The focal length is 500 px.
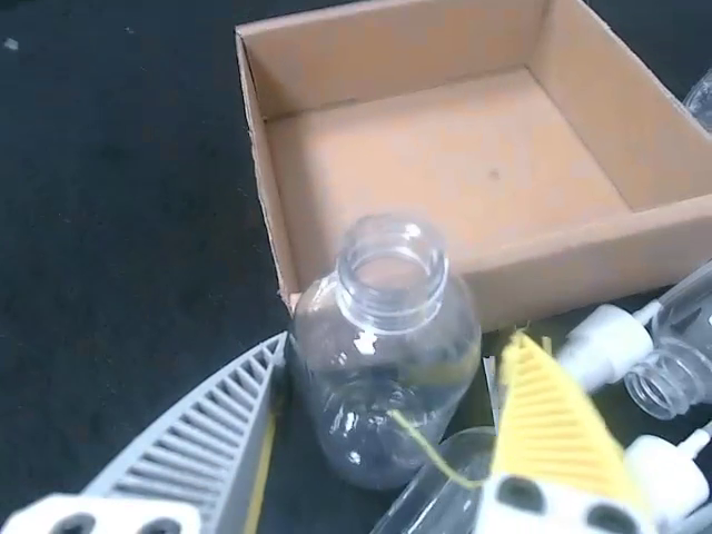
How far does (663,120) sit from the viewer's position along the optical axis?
20.3cm

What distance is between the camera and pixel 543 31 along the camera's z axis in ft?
0.865

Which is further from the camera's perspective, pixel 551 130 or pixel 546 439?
pixel 551 130

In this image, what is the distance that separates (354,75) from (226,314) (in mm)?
143

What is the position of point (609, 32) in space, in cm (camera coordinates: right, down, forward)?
(11.6, -10.0, 22.1)

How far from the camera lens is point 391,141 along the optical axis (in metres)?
0.266

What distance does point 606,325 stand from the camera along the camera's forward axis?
0.586 feet

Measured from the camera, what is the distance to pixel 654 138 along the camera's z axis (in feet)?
0.686

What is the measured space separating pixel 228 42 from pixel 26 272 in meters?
0.192

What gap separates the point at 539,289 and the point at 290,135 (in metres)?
0.158

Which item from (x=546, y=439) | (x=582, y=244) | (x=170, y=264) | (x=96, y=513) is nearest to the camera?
(x=96, y=513)

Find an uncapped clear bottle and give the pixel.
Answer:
(384,346)

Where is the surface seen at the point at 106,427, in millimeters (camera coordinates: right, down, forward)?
(-88, 62, 189)

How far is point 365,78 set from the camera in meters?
0.270

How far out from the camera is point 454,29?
0.256 metres

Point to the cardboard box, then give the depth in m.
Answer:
(445, 156), 0.258 m

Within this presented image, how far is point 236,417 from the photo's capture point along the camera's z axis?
98 millimetres

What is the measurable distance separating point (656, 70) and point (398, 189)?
0.172m

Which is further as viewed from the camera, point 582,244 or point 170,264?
point 170,264
